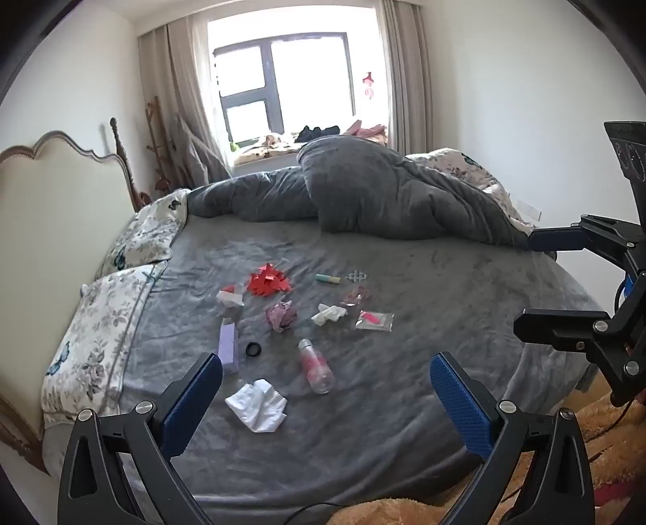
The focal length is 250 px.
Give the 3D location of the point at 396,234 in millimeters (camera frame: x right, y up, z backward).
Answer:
(232, 144, -757)

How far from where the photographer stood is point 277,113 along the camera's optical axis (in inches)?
111.26

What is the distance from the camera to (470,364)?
1.314 ft

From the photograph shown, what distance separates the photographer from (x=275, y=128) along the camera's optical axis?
9.694 feet

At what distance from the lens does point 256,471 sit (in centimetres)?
30.1

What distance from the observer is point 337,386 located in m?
0.419

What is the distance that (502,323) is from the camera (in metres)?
0.454

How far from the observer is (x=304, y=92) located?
8.924ft

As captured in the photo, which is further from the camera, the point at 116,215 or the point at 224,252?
the point at 116,215

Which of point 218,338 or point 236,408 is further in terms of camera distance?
point 218,338

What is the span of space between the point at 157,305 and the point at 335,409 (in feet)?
2.078

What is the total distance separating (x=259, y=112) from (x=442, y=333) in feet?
11.498

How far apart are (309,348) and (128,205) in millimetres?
1548

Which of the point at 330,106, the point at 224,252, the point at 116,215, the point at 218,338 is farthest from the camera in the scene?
the point at 330,106

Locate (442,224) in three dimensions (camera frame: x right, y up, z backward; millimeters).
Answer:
(379, 174, -710)

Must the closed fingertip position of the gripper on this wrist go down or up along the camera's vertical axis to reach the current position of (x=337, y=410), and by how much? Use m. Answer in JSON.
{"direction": "down", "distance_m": 0.186}

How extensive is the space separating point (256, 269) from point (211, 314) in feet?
0.668

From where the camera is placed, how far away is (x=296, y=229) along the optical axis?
0.909m

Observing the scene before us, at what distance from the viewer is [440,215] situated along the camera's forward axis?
0.690m

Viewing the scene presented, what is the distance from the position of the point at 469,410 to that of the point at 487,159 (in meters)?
2.559

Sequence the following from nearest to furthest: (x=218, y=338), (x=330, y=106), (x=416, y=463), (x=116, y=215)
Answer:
(x=416, y=463)
(x=218, y=338)
(x=116, y=215)
(x=330, y=106)

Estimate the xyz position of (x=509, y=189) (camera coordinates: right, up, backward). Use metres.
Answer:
(1.660, 0.807, -1.647)

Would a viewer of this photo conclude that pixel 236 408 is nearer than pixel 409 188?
Yes

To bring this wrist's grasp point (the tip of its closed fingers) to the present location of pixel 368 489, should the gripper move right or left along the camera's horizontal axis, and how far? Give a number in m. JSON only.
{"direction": "right", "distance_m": 0.066}

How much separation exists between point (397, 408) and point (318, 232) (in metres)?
0.656

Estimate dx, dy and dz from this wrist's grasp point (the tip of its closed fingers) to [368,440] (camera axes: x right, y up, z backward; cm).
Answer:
(7.1, -22.0, -19.9)

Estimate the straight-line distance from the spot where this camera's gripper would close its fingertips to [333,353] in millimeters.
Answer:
367
